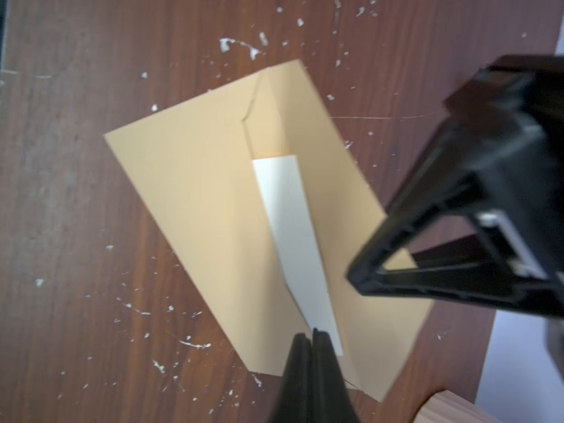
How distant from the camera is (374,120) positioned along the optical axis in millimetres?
278

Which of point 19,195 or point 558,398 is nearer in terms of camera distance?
point 19,195

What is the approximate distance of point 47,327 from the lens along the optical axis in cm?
17.0

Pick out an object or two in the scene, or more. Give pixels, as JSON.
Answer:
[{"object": "letter paper", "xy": [290, 227]}]

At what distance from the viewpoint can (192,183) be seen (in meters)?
0.20

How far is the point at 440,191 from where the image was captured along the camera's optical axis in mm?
80

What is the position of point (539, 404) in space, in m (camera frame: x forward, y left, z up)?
(0.426, -0.500, -0.350)

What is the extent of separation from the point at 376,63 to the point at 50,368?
0.39 meters

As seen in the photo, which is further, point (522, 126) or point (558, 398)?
point (558, 398)

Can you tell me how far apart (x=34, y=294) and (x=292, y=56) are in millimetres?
268

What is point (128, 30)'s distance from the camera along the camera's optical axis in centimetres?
17.4

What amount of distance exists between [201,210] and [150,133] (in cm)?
6.6

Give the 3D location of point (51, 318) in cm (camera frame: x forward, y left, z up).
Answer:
(17.0, 15.4, -6.7)

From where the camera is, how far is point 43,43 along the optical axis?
0.509ft

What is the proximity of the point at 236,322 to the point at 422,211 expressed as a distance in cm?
20.3

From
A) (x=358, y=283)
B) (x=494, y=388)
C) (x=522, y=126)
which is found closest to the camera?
(x=522, y=126)

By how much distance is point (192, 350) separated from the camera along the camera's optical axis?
22.3 cm

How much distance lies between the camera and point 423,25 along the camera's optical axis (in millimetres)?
287
